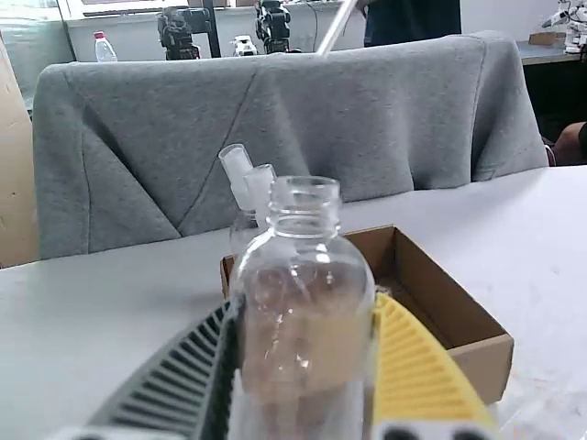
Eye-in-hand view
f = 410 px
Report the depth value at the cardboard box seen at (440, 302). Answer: 30.1 cm
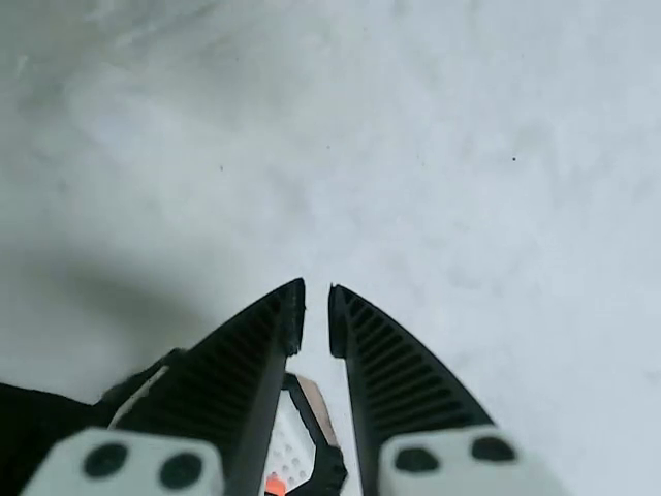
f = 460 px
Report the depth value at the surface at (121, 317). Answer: 22.4 cm
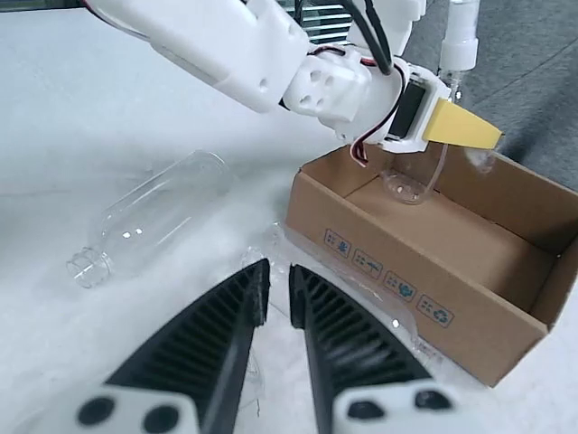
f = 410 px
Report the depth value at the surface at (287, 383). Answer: 20.5 cm
